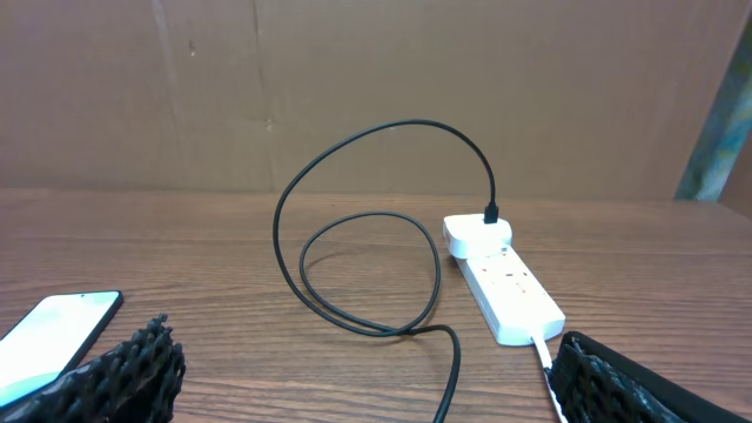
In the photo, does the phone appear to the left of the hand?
Yes
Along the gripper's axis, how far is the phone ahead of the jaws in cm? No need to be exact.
18 centimetres
